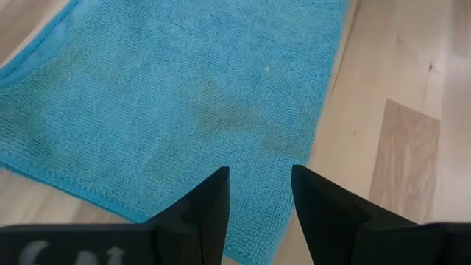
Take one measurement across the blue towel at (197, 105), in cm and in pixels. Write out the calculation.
Real size ≈ 20.9 cm
Edge pixels: (15, 57), (314, 136)
Apparent size = √((314 - 15)² + (136 - 57)²) = 309 px
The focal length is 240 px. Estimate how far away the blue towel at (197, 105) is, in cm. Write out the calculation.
Depth = focal length × real size / apparent size = 240 × 20.9 / 309 = 16.2 cm
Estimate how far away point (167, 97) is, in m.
0.164
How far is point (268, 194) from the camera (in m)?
0.150
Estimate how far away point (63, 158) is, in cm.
14.2
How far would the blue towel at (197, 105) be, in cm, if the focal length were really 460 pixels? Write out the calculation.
Depth = focal length × real size / apparent size = 460 × 20.9 / 309 = 31.1 cm
